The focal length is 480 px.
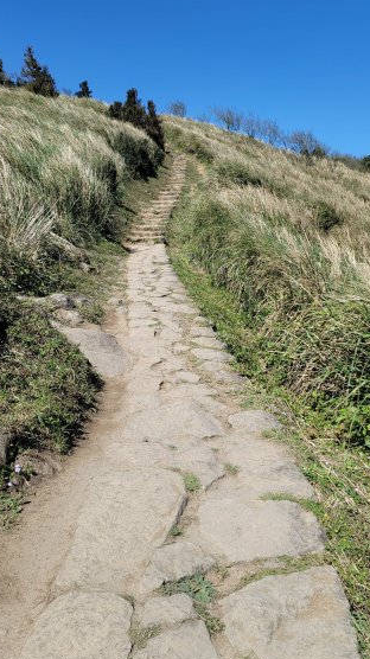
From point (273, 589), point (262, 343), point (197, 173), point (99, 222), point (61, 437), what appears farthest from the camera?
point (197, 173)

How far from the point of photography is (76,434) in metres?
2.88

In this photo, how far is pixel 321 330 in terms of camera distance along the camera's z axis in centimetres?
393

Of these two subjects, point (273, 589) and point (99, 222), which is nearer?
point (273, 589)

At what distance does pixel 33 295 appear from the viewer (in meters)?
4.84

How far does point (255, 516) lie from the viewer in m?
2.23

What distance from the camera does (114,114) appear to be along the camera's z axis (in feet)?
61.6

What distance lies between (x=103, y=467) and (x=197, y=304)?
129 inches

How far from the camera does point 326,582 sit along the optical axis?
6.04 ft

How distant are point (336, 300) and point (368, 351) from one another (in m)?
0.71

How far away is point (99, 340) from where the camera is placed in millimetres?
4283

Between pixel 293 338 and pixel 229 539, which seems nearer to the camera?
pixel 229 539

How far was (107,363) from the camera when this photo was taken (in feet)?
13.0

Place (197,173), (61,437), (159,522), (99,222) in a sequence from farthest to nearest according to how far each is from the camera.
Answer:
1. (197,173)
2. (99,222)
3. (61,437)
4. (159,522)

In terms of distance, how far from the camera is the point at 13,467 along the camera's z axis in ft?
7.85

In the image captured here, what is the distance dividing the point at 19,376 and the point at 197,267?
16.2 feet

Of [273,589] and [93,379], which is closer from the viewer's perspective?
[273,589]

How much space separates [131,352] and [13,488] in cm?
208

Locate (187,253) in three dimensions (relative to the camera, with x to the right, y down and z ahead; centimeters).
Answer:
(5, -134, 836)

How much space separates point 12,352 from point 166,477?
1462 millimetres

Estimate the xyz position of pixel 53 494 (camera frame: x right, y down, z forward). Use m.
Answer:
(-0.64, 0.81, 2.35)

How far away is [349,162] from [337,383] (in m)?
30.6

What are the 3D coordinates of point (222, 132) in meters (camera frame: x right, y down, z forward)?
(2.45, -12.97, 31.38)
